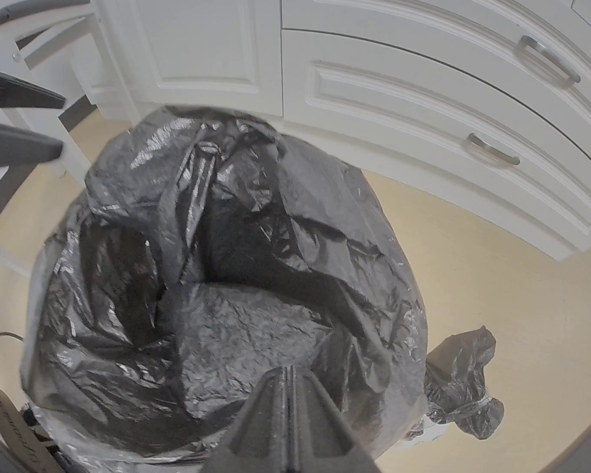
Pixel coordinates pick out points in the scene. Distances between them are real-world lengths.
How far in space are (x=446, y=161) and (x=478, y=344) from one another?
1.149ft

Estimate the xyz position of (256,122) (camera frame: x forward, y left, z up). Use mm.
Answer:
(118, 21, 65)

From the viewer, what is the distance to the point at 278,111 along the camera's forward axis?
44.0 centimetres

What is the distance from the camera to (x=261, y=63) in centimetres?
35.9

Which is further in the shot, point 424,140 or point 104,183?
point 424,140

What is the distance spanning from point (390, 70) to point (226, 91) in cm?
33.5

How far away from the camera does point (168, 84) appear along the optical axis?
17.96 inches

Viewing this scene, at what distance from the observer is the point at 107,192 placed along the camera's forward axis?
11.9cm

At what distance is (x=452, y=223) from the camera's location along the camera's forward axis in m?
0.424

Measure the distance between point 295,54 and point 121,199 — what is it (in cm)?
37.1

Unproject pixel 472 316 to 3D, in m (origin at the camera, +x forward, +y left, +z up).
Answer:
(0.321, -0.318, -0.136)

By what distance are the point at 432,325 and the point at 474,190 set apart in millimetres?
293

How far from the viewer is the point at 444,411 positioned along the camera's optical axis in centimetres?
15.4

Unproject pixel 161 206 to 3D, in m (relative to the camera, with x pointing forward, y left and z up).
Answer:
(0.125, 0.083, 0.020)

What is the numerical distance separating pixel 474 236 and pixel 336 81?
41.5 centimetres

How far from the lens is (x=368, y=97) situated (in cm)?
34.7

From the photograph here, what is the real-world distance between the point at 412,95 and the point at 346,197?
0.341 metres

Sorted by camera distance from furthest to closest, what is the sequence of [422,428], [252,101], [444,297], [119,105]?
[119,105]
[252,101]
[444,297]
[422,428]

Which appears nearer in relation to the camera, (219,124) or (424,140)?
(219,124)

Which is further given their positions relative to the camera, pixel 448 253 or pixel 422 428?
pixel 448 253

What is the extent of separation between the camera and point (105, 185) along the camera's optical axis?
0.118m

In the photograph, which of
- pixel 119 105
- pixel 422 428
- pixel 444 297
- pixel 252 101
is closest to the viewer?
pixel 422 428

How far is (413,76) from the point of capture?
0.287 metres
